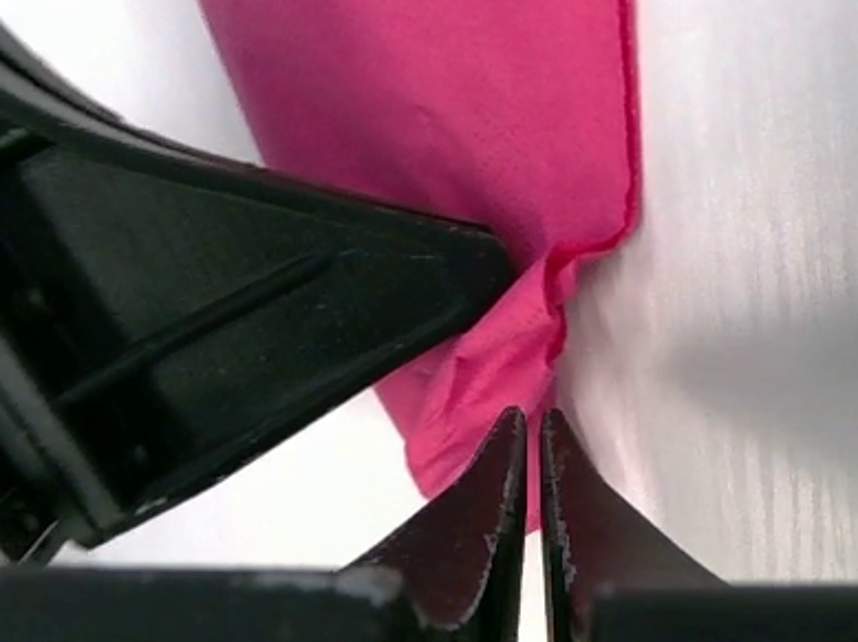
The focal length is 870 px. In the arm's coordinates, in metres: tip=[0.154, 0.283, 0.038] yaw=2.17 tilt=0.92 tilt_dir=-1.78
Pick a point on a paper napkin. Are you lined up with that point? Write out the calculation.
Paper napkin: at (435, 69)
Going straight down, the gripper lands at: (626, 398)
Offset right in the picture: about -0.042 m
Offset up in the picture: about 0.063 m
Picture right, in the arm's axes = (cos(yaw), sin(yaw)) = (cos(2.17), sin(2.17)) = (-0.564, 0.826)
Picture up, in the arm's axes = (-sin(yaw), cos(yaw)) = (-0.826, -0.564)
Move = offset right * picture right + offset up * picture up = -0.042 * (-0.564, 0.826) + 0.063 * (-0.826, -0.564) = (-0.028, -0.070) m
Goal = tip + move = (0.154, 0.283) + (-0.028, -0.070) = (0.126, 0.213) m
Distance to move = sqrt((-0.028)^2 + (-0.070)^2) = 0.075 m
Lined up (within 0.02 m)? 0.075 >= 0.02, so no
